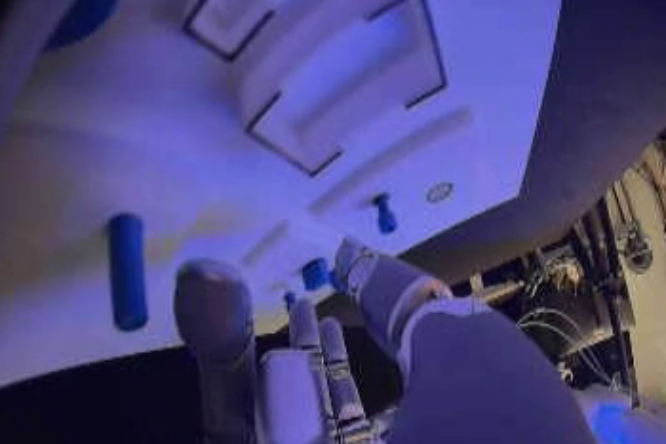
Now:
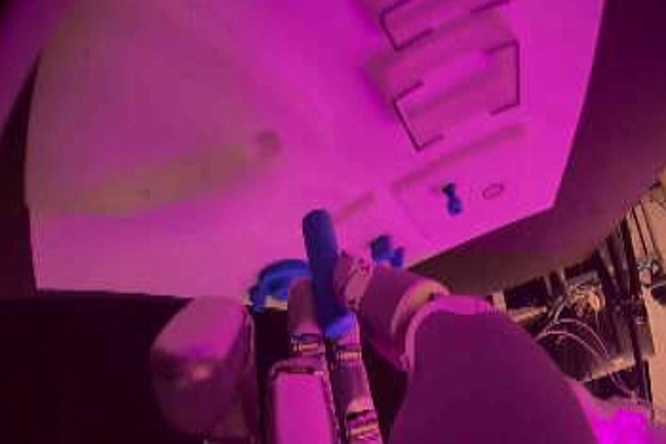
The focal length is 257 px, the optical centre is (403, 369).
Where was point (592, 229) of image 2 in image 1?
[568, 212]
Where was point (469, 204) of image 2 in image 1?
[407, 215]
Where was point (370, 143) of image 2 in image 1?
[260, 175]
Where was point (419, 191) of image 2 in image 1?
[344, 208]
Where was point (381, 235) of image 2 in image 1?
[313, 259]
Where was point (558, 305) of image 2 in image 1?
[535, 280]
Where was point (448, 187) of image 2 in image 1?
[379, 199]
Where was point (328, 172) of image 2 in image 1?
[222, 217]
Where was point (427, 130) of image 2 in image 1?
[319, 147]
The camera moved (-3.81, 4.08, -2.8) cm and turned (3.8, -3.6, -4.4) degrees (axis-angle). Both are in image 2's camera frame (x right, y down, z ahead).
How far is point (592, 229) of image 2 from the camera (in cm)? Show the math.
Match in image 1: (568, 212)
Lens distortion: too large to triangulate
Estimated depth ≈ 37.8 cm
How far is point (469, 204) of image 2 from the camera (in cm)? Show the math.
Match in image 1: (407, 215)
Lens distortion: too large to triangulate
Estimated depth ≈ 23.3 cm
